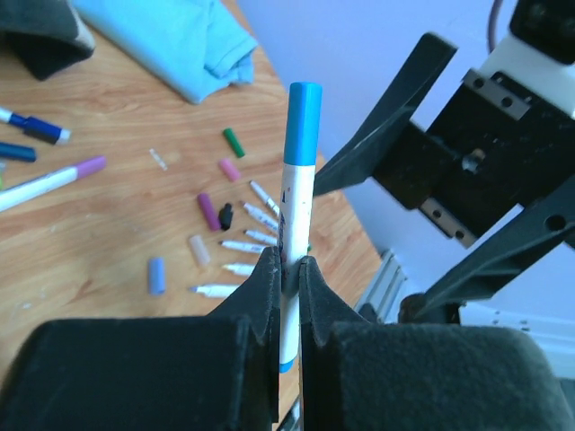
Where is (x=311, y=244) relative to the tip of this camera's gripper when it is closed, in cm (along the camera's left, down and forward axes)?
(-2.8, 2.0, 37.6)

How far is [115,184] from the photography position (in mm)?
317

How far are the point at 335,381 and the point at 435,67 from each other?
0.210m

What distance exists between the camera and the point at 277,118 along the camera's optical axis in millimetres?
608

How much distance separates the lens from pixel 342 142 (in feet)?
2.360

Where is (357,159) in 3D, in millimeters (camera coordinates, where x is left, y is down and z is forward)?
(-39, -36, 214)

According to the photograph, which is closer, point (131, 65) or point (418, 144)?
point (418, 144)

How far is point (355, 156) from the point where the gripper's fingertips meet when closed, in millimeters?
89

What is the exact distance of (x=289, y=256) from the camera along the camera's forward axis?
0.449 ft

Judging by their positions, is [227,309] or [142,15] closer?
[227,309]

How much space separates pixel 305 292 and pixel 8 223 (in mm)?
247

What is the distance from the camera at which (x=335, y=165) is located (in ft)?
0.667

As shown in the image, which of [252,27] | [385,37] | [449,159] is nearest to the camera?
[449,159]

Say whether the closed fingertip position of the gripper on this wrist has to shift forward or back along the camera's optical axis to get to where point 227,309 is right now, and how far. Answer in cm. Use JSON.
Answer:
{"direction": "back", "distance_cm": 6.3}

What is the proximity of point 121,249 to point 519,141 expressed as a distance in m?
0.299

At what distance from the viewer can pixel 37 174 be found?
0.268m

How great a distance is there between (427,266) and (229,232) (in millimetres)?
494

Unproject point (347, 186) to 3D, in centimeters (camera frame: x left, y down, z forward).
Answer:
(-3.6, -2.2, 23.7)

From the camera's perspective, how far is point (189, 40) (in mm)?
444

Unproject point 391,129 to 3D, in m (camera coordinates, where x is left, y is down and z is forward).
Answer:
(-0.060, -0.054, 0.214)

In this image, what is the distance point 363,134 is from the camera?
0.681 ft

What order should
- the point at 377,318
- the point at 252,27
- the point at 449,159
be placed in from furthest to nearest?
1. the point at 252,27
2. the point at 377,318
3. the point at 449,159

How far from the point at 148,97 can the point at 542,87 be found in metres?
0.368

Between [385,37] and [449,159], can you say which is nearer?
[449,159]

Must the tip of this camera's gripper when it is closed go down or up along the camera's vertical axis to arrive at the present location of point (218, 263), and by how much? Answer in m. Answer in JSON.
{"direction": "down", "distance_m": 0.029}

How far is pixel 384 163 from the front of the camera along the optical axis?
0.249 metres

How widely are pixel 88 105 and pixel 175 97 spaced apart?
11.9cm
